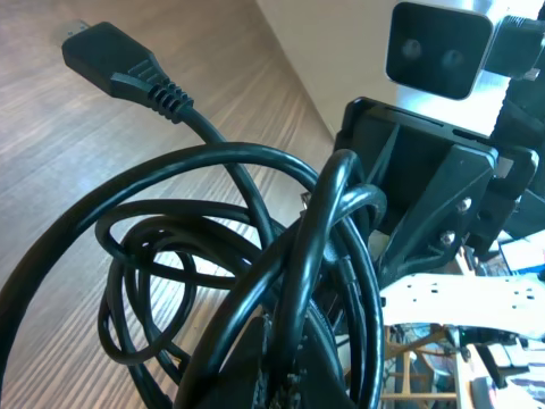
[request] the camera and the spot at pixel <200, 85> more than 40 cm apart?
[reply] yes
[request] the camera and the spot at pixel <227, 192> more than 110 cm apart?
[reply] no
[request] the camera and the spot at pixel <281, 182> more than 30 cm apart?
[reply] yes
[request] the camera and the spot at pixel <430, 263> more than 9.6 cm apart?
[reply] yes
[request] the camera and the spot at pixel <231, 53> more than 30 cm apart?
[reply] yes
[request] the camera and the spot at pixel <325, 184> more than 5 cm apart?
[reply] yes
